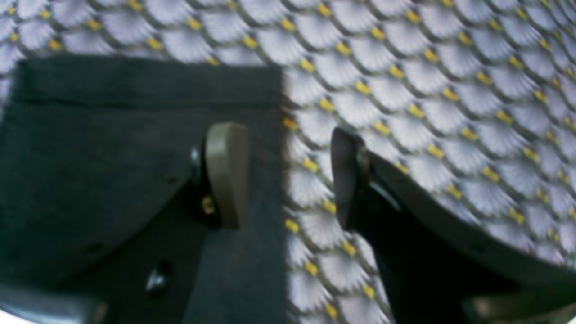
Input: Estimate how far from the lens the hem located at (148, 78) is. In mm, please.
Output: about 150 mm
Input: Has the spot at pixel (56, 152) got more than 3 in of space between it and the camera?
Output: yes
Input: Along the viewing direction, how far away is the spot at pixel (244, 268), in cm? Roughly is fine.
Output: about 15 cm
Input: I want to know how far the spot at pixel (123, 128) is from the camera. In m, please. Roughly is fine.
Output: about 0.15 m
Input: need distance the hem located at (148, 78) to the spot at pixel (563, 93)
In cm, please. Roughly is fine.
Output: about 27 cm
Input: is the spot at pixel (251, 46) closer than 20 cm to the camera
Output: yes
